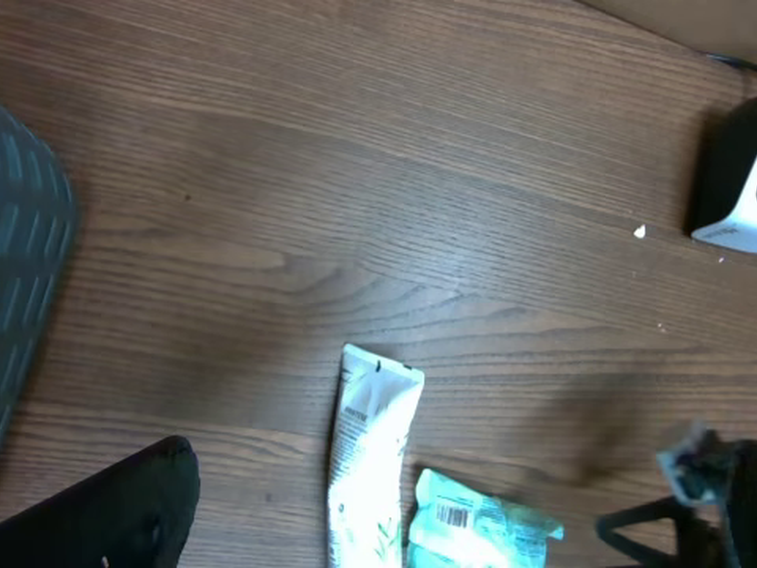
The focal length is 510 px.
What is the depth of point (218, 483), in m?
0.35
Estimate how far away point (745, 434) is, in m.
0.48
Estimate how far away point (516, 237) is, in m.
0.41
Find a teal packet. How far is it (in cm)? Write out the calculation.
Pixel: (477, 530)
Edge pixels: (415, 518), (551, 518)
Size in the image = 551 - 415 = 136 px
True size ~ 10.3 cm
Depth = focal length * true size / size in the image = 510 * 10.3 / 136 = 38.6 cm
